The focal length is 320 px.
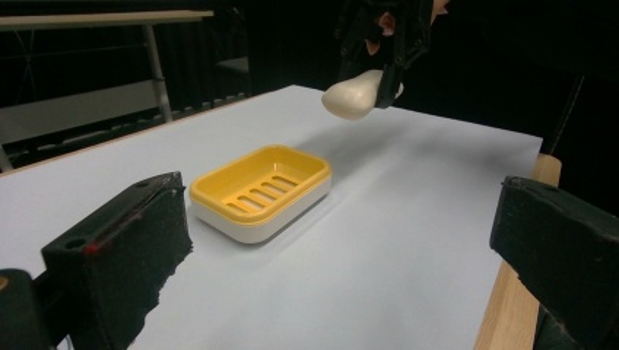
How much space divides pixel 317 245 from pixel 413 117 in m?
0.39

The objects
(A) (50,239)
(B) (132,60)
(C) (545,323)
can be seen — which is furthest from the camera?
(B) (132,60)

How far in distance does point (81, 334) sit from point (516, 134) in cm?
59.5

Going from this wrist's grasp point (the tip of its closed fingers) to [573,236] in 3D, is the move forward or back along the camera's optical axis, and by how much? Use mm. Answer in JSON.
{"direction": "back", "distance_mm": 47}

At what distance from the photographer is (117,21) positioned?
4.242 ft

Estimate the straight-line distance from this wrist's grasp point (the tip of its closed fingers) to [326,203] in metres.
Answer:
0.23

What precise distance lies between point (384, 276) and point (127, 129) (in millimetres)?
2394

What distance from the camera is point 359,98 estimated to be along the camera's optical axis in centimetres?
29.1

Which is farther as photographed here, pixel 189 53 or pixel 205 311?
pixel 189 53

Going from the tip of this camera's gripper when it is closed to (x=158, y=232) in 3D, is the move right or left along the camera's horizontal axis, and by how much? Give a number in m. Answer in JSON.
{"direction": "left", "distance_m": 0.047}

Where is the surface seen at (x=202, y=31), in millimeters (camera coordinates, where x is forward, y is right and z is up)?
(2288, -780, 1046)

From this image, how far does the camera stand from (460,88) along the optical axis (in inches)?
28.82

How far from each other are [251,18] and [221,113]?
958 millimetres

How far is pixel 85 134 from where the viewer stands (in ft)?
6.74

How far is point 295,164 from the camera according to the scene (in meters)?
0.36

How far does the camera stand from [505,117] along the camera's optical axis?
69.0 centimetres

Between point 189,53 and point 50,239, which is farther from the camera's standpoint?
point 189,53

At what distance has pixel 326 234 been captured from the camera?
29.6cm

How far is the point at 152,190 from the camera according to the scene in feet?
0.26

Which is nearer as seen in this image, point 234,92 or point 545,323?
point 545,323

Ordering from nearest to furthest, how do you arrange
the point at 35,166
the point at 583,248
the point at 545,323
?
the point at 583,248
the point at 545,323
the point at 35,166

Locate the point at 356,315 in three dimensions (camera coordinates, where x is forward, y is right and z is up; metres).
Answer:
(0.220, 0.033, -0.098)

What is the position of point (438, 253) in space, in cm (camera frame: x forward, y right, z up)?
(27.5, 11.2, -6.8)

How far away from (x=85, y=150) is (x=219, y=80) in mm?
2249

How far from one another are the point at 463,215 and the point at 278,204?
191 millimetres

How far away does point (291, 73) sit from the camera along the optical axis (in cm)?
124.4

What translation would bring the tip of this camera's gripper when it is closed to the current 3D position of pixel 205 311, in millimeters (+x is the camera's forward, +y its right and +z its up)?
(108, -83, -88)
